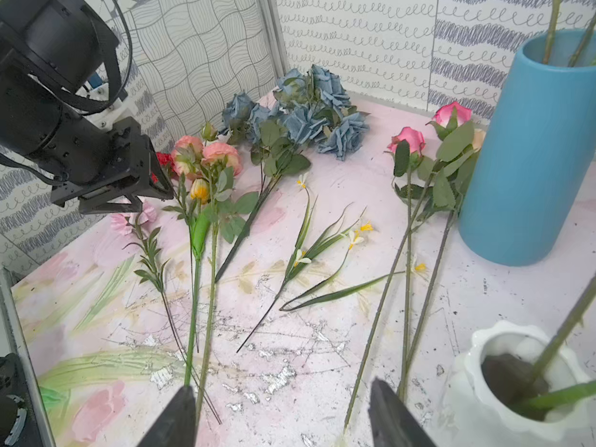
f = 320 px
required lateral move for the white vase at (x=463, y=391)	right
Wrist-cam up/down from the tool axis toward the blue vase at (x=539, y=150)	up
left or right from the jaws to the blue vase at (x=539, y=150)	right
